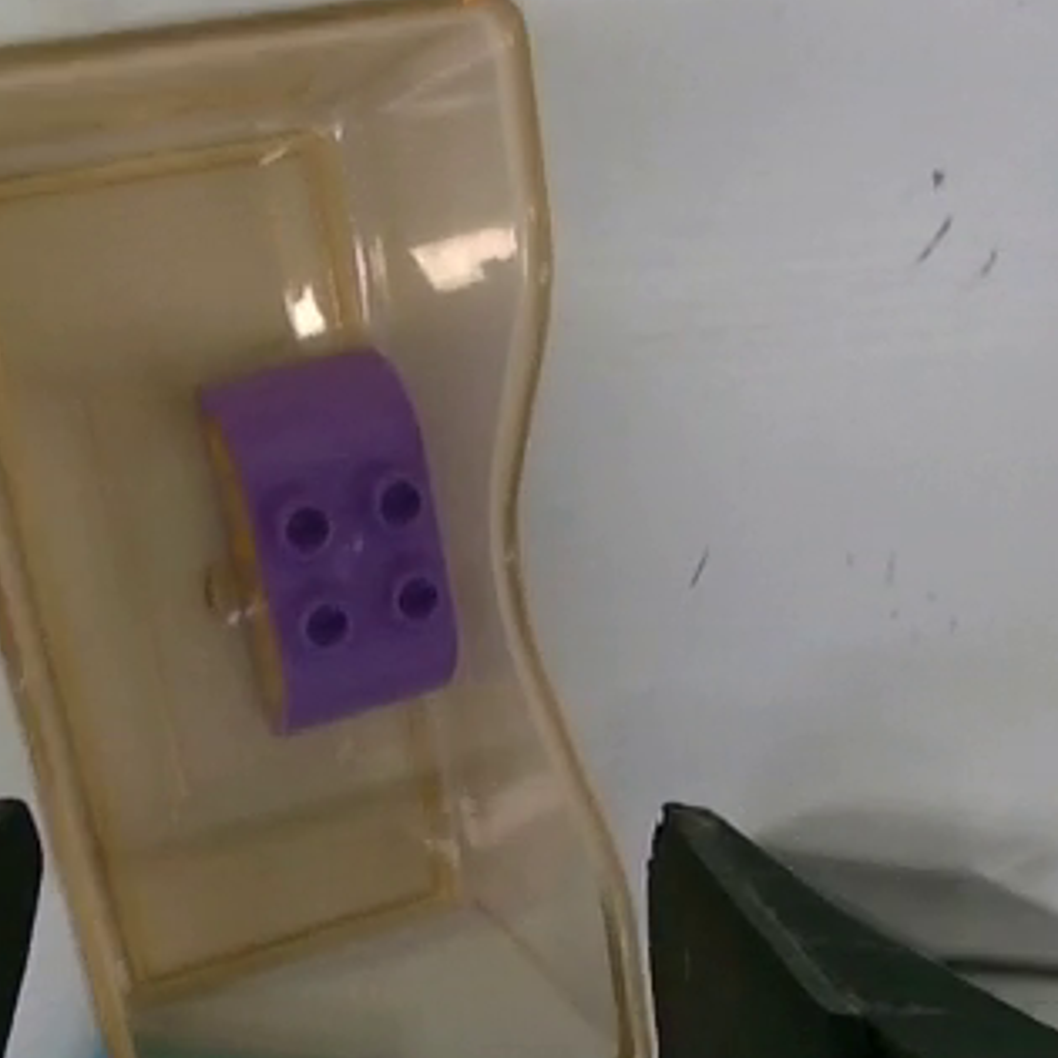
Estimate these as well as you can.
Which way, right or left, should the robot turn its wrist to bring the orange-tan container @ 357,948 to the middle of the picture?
Left
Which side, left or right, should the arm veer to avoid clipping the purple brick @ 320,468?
Right
